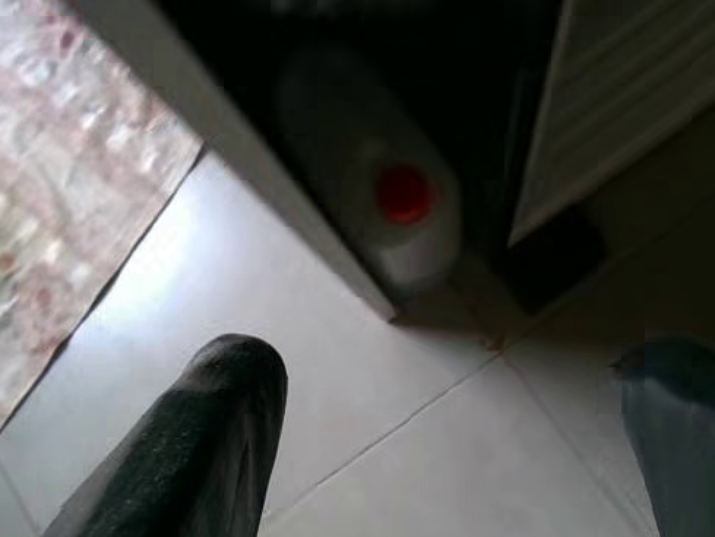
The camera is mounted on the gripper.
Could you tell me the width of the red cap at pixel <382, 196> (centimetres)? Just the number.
4.4

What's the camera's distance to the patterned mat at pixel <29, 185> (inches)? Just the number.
29.9

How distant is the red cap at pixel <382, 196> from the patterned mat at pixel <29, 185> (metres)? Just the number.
0.580

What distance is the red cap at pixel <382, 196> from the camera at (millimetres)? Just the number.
438

